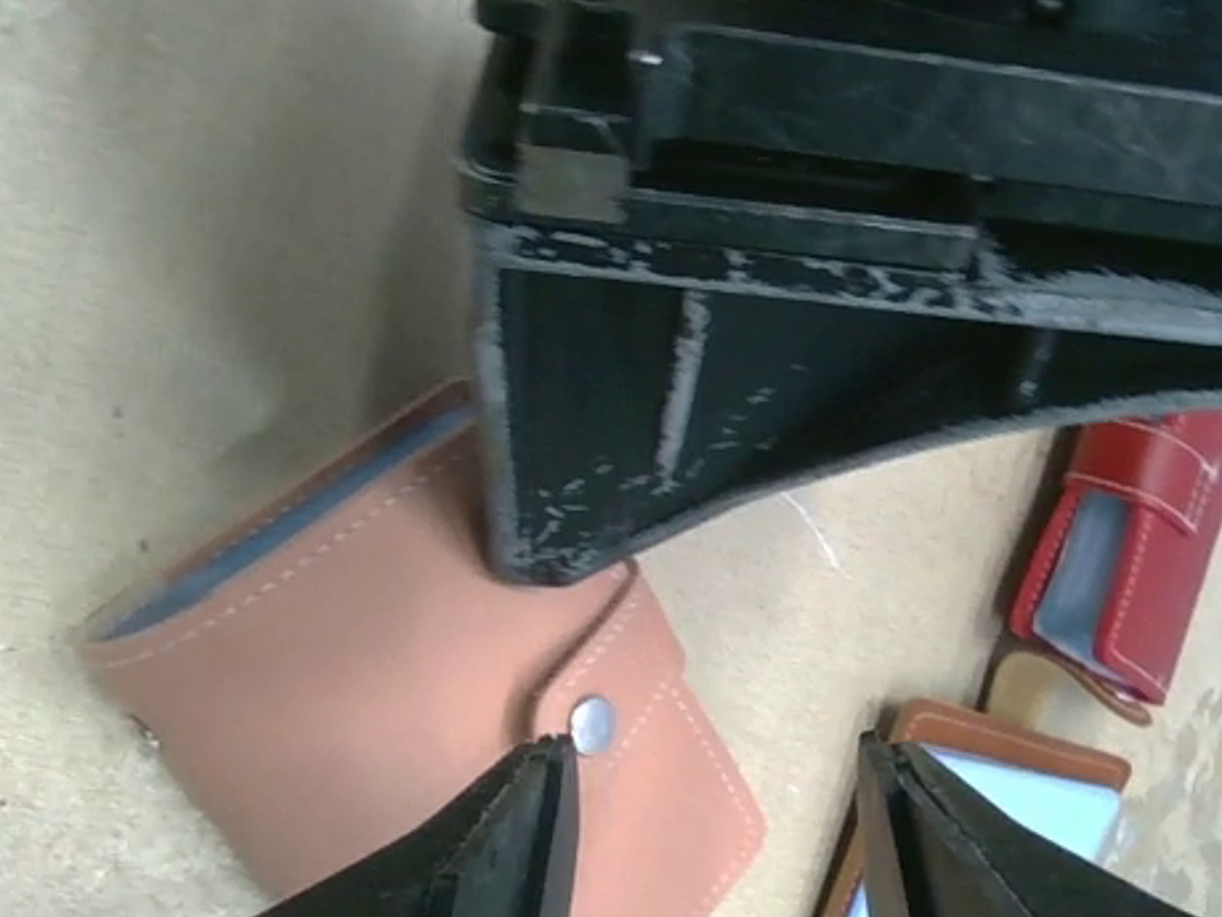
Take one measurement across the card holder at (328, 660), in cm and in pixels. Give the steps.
Real span ≈ 7.5 cm
Edge pixels: (268, 891), (646, 585)
Apparent span = √((646 − 268)² + (891 − 585)²) = 486 px
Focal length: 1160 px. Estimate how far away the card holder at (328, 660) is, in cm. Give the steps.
Depth = focal length × real span ÷ apparent span = 1160 × 7.5 ÷ 486 = 17.9 cm
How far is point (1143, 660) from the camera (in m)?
0.308
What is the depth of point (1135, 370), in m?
0.129
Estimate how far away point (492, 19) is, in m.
0.107
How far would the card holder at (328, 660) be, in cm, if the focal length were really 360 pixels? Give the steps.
Depth = focal length × real span ÷ apparent span = 360 × 7.5 ÷ 486 = 5.6 cm
